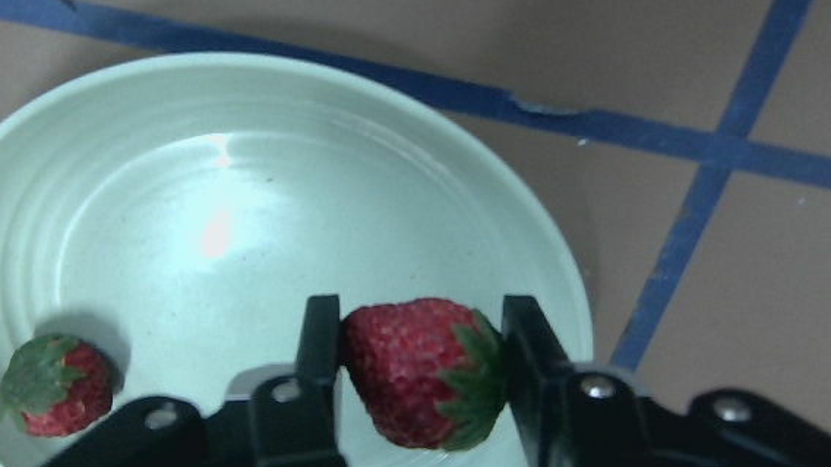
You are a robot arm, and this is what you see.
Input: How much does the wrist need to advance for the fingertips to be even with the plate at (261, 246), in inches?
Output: 2.0 inches.
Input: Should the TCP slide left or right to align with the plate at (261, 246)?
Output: Left.
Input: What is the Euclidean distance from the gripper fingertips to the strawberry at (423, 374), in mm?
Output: 27 millimetres.
